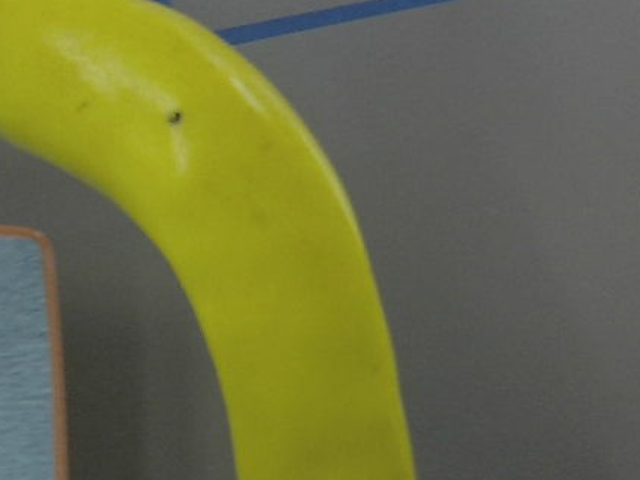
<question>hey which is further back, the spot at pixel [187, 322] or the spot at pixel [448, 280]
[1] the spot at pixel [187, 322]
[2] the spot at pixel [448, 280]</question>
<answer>[2] the spot at pixel [448, 280]</answer>
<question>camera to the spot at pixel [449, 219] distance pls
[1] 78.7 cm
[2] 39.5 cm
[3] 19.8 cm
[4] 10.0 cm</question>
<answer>[2] 39.5 cm</answer>
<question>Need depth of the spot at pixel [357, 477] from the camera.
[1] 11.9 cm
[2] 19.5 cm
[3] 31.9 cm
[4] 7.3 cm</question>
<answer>[1] 11.9 cm</answer>
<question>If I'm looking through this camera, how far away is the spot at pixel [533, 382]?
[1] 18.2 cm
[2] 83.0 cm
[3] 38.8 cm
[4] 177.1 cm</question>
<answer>[3] 38.8 cm</answer>
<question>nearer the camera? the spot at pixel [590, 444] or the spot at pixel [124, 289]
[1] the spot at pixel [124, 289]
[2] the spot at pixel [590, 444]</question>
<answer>[1] the spot at pixel [124, 289]</answer>
